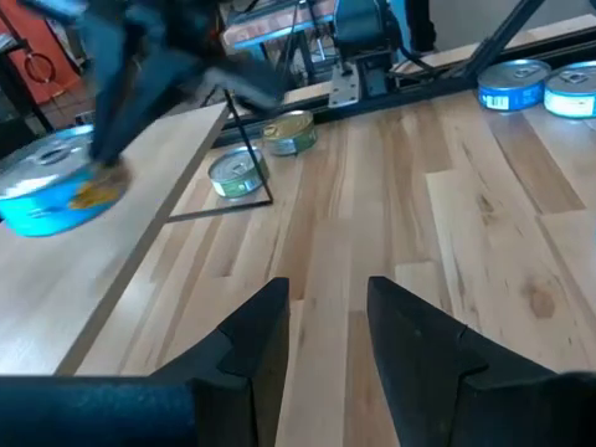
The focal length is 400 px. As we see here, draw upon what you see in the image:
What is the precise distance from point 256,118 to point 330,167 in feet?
0.796

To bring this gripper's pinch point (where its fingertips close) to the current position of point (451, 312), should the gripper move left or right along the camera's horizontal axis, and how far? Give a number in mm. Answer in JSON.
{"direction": "right", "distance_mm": 116}

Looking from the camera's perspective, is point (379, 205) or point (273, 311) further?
point (379, 205)

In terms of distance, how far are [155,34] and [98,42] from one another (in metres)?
0.032

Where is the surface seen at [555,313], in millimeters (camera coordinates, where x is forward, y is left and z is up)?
(299, -194, -68)

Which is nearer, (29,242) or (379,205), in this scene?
(29,242)

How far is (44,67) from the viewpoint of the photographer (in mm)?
4020

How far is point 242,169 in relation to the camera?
561 millimetres

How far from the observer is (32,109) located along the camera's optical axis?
12.180 feet

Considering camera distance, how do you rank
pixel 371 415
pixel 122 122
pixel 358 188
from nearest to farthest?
pixel 122 122 → pixel 371 415 → pixel 358 188

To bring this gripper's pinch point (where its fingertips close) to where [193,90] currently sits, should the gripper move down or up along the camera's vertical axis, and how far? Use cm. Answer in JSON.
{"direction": "up", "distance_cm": 10.4}

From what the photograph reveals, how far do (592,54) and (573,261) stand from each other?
1.319 feet

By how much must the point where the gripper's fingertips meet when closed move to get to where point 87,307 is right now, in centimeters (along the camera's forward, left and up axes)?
(13.1, 13.7, -3.1)

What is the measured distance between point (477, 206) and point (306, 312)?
0.206 m

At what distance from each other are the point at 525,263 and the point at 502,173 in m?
0.137

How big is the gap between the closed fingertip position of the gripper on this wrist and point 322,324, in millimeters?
260

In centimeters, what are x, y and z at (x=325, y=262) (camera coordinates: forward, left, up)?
(41.9, -2.9, -4.1)

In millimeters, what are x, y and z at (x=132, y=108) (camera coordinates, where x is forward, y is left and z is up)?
(235, 97, 67)

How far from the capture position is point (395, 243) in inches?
16.07

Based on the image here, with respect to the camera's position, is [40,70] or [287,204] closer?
[287,204]

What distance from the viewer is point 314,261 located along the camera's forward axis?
0.426 meters

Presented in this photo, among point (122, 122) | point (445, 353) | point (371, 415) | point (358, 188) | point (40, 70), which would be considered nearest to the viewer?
point (445, 353)

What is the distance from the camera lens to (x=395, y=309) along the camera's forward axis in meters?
0.084

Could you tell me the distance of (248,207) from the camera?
1.787 feet

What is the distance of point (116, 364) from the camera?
0.401 meters

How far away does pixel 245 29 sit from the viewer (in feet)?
5.399

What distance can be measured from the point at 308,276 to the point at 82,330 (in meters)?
0.229
